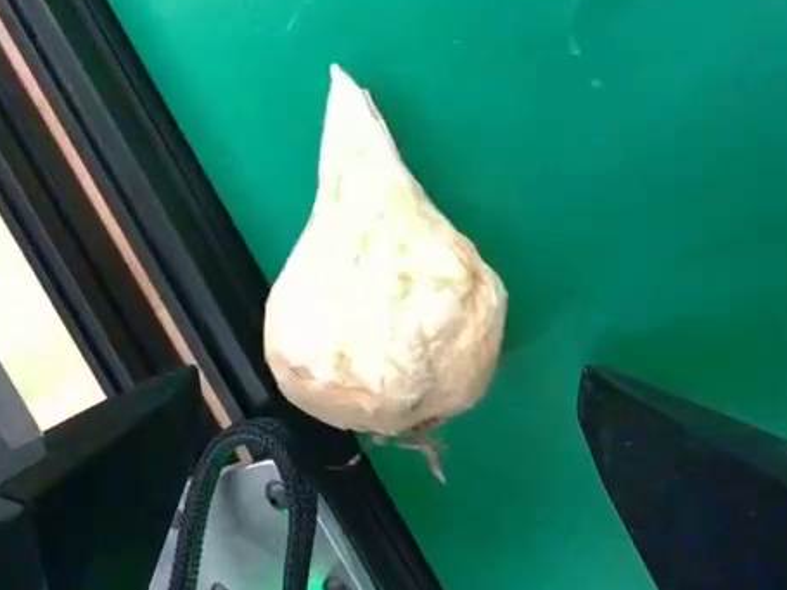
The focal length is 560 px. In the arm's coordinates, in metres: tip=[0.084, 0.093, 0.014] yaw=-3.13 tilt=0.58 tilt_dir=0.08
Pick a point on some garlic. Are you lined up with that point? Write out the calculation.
Garlic: at (386, 303)
Where the gripper would land: (397, 396)
Error right in the picture ≈ 0.000 m
Error up in the picture ≈ 0.022 m
Picture right, in the arm's axes = (cos(yaw), sin(yaw)) = (cos(-3.13), sin(-3.13)) = (-1.000, -0.012)
Picture up, in the arm's axes = (-sin(yaw), cos(yaw)) = (0.012, -1.000)
Move = error right × picture right + error up × picture up = 0.000 × (-1.000, -0.012) + 0.022 × (0.012, -1.000) = (0.000, -0.022) m
New position = tip + move = (0.084, 0.093) + (0.000, -0.022) = (0.084, 0.071) m
Distance to move = √(0.000² + (-0.022)²) = 0.022 m
Lined up (within 0.02 m)? 0.022 ≥ 0.02, so no
